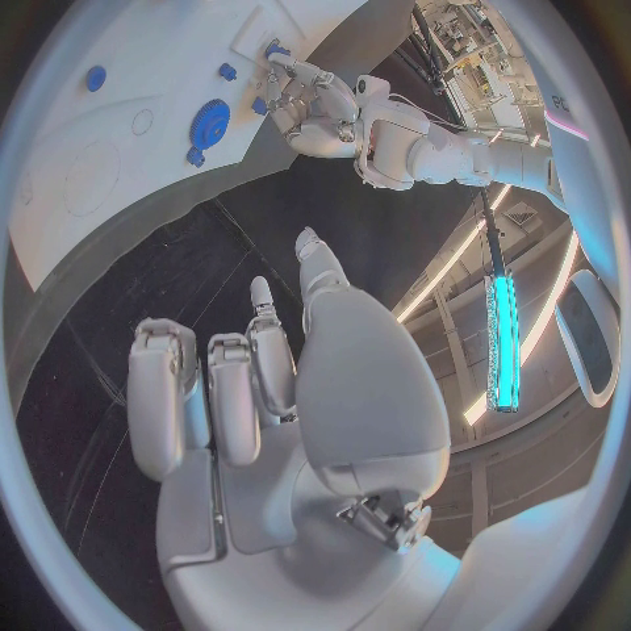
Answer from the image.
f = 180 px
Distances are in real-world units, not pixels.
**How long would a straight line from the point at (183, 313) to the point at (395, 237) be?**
Just about 1319 mm.

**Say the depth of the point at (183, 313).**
Depth: 665 mm.

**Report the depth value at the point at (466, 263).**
2334 mm, roughly.

